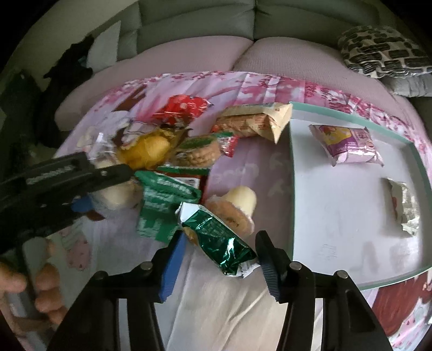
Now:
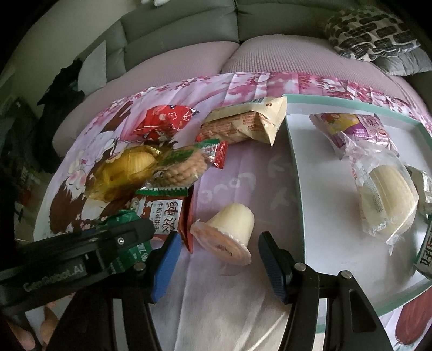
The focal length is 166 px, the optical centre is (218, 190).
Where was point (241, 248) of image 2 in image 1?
[247, 220]
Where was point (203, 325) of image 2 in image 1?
[206, 289]
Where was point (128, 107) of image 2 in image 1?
[143, 90]
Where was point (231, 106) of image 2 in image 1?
[246, 106]
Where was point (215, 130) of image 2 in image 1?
[230, 124]
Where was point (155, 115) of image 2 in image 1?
[176, 103]
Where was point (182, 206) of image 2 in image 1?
[199, 184]
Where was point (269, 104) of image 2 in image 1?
[277, 109]
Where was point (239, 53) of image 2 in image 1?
[252, 51]
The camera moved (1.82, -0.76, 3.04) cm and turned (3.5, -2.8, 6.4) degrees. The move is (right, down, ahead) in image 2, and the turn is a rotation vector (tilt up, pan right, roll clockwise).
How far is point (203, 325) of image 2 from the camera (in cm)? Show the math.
Same point in image 1: (206, 289)
Lens distortion: too large to triangulate
Depth by eye ≈ 10.2 cm
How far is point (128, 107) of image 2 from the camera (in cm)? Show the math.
Same point in image 1: (143, 90)
Lens distortion: too large to triangulate
Depth by eye ≈ 31.3 cm
